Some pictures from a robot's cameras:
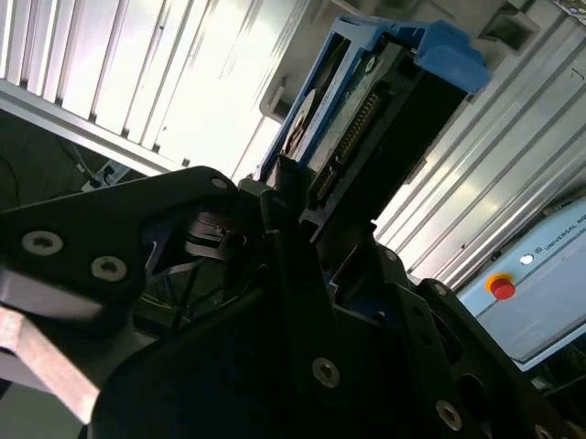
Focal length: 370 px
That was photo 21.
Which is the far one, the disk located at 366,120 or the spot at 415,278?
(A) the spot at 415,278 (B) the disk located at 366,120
(A)
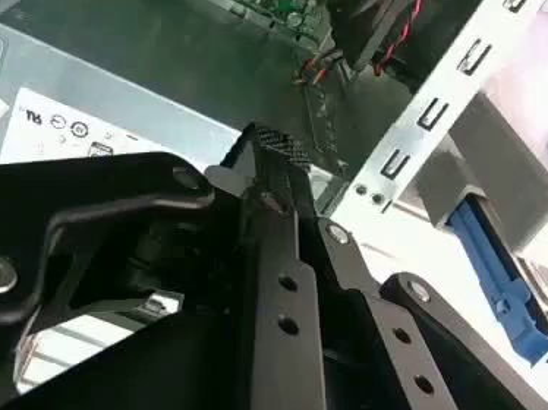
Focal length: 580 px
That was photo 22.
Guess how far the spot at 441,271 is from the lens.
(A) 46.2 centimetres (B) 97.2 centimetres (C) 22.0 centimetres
(A)
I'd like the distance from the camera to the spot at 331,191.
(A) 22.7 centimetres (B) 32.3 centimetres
(A)
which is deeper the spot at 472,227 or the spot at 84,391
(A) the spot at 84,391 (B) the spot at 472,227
(B)
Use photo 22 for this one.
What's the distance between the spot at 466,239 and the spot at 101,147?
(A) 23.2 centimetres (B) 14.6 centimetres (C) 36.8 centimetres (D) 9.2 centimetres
(A)
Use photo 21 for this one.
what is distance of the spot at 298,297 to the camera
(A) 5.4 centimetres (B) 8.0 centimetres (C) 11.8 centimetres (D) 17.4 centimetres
(B)
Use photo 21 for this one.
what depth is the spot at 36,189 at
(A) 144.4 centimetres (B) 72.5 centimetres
(A)
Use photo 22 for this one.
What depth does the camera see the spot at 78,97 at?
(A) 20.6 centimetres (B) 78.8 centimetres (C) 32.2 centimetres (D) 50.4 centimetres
(A)
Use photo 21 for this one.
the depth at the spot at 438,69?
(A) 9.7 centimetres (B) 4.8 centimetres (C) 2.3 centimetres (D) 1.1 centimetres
(A)
